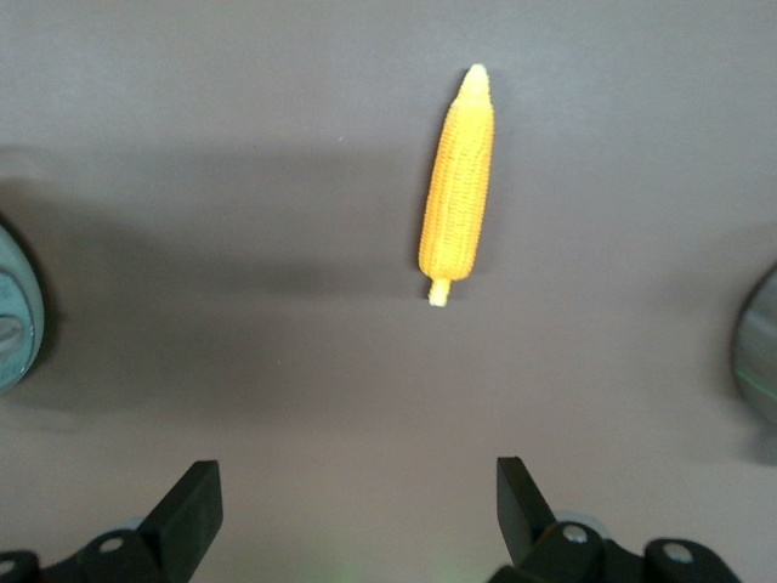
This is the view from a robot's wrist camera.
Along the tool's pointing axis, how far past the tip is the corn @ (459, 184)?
That'd be 9.4 in.
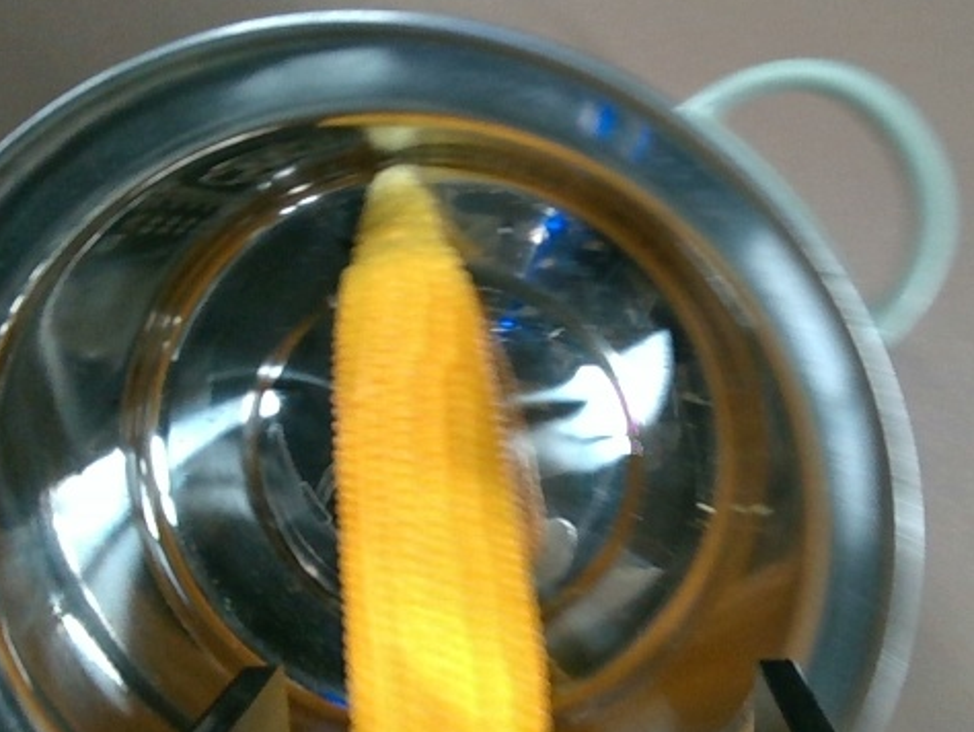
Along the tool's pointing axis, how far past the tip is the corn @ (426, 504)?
That'd be 2.2 in.
